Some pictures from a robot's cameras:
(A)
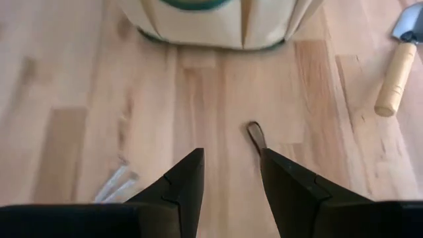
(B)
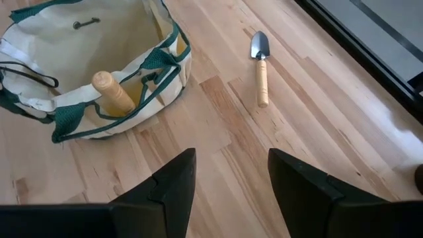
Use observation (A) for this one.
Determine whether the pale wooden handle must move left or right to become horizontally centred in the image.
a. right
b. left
b
